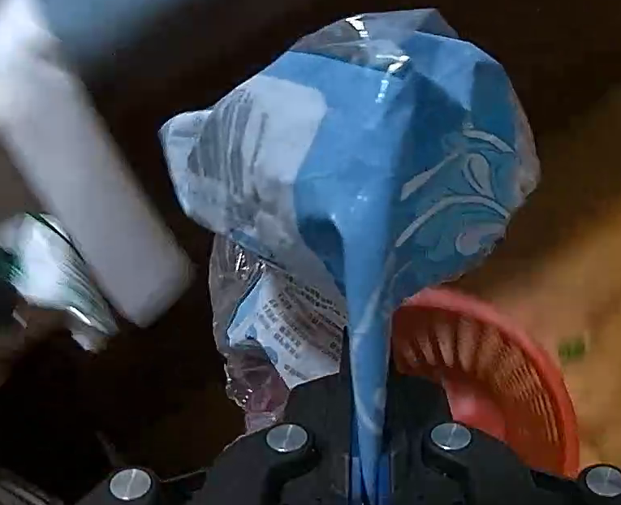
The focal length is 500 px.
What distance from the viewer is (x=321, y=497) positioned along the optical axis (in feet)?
0.246

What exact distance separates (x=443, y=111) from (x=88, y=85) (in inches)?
11.01

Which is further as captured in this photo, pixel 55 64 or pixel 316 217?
pixel 55 64

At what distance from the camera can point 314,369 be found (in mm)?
135

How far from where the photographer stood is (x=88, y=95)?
297 mm

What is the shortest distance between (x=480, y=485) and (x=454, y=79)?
0.070m

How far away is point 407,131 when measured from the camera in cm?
8.1

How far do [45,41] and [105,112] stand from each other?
67 millimetres

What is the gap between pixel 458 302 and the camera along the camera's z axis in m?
0.399

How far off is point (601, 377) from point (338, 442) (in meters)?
0.615

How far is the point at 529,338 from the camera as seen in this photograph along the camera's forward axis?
393 mm

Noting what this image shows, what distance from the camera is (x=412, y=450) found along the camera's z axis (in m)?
0.083

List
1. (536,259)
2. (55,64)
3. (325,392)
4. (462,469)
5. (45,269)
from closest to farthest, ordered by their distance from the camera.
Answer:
1. (462,469)
2. (325,392)
3. (45,269)
4. (55,64)
5. (536,259)

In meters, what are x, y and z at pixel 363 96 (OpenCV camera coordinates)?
(0.009, -0.027, 0.084)

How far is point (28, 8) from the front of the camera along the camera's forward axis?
25.7cm

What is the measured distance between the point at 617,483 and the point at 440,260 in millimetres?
56

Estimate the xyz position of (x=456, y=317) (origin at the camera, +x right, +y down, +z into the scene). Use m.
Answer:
(0.124, 0.057, 0.419)

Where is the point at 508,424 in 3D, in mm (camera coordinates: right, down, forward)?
(202, 183, 478)

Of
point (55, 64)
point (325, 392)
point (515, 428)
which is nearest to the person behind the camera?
point (325, 392)

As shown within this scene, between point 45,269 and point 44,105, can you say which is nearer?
point 45,269

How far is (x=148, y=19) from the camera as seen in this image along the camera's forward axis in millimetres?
281

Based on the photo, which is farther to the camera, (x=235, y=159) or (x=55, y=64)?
(x=55, y=64)

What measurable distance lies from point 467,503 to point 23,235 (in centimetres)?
22.8
